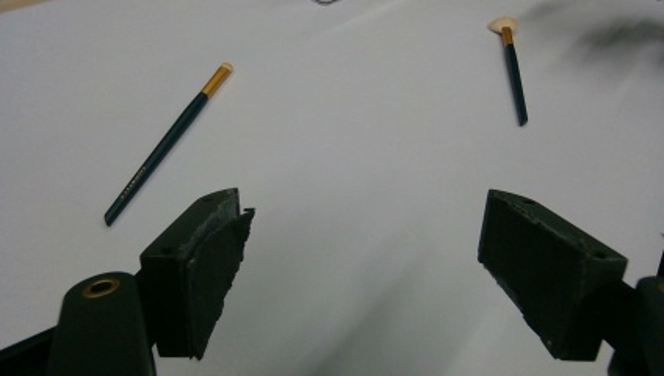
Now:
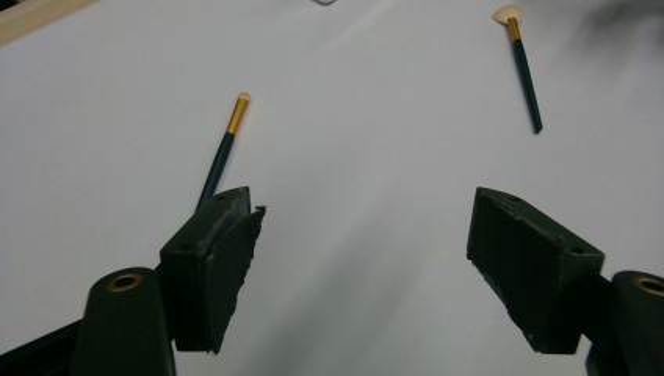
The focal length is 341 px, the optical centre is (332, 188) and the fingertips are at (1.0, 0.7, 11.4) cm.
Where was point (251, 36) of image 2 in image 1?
[246, 22]
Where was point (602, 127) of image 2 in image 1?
[593, 127]
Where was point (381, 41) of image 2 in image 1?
[374, 37]
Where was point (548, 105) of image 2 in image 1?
[536, 102]
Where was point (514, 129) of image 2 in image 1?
[500, 122]
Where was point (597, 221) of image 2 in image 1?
[581, 212]
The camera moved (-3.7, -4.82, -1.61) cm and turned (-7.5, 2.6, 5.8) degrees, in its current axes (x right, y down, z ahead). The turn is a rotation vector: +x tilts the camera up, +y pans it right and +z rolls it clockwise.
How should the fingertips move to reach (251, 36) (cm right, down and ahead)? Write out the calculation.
Same point in image 1: (246, 22)
Lens distortion: small
Corrected for the turn = (246, 22) rotated by (7.5, -2.6, -5.8) degrees = (202, -29)
Disparity in y = -29 - 36 = -65 px
Pixels from centre = -29 - 188 = -217 px
Depth = (focal length × move down - pixels from centre × move ahead) / disparity = (341 × (-4.82) - (-217) × (-1.61)) / (-65) = (-1643.62 - 349.37) / (-65) = -1992.99 / (-65) = 30.7 cm
Right of the camera = (x - centre x) × depth / focal length = (251 - 332) × 30.7 / 341 = -7.3 cm
Down from the camera = (y - centre y) × depth / focal length = (36 - 188) × 30.7 / 341 = -13.7 cm
Offset = (right, down, depth) - fingertips = (-7.3, -13.7, 30.7) - (1.0, 0.7, 11.4) = (-8.3, -14.4, 19.3) cm
Between the fingers? no
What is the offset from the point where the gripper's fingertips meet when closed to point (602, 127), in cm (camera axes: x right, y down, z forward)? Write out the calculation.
Same point in image 1: (593, 127)
Lens distortion: small
Corrected for the turn = (593, 127) rotated by (7.5, -2.6, -5.8) degrees = (569, 57)
Disparity in y = 57 - 127 = -70 px
Pixels from centre = 57 - 188 = -131 px
Depth = (focal length × move down - pixels from centre × move ahead) / disparity = (341 × (-4.82) - (-131) × (-1.61)) / (-70) = (-1643.62 - 210.91) / (-70) = -1854.53 / (-70) = 26.5 cm
Right of the camera ≈ 21.2 cm
Down from the camera ≈ -4.7 cm
Offset = (right, down, depth) - fingertips = (21.2, -4.7, 26.5) - (1.0, 0.7, 11.4) = (20.2, -5.4, 15.1) cm
Between the fingers? no
